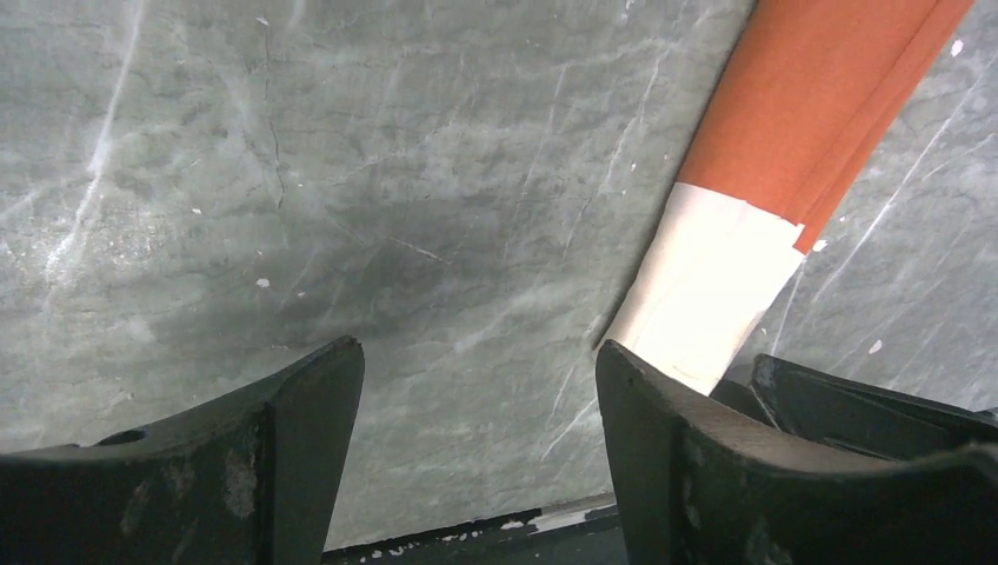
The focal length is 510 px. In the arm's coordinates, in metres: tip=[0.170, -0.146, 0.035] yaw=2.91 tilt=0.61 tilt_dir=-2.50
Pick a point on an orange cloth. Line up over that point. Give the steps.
Orange cloth: pixel (830, 61)
Where the gripper would land: (446, 305)
Gap right in the picture ≈ 0.134 m
Gap up in the picture ≈ 0.077 m
Picture right, in the arm's axes = (cos(yaw), sin(yaw)) = (cos(2.91), sin(2.91)) = (-0.973, 0.230)
Picture up, in the arm's axes = (-sin(yaw), cos(yaw)) = (-0.230, -0.973)
Move = gap right · picture right + gap up · picture up = 0.134 · (-0.973, 0.230) + 0.077 · (-0.230, -0.973) = (-0.148, -0.044) m
Target = tip + move = (0.170, -0.146) + (-0.148, -0.044) = (0.022, -0.190) m
Length of the move = √((-0.148)² + (-0.044)²) = 0.154 m
Lined up before moving (within 0.02 m)? 0.154 ≥ 0.02, so no
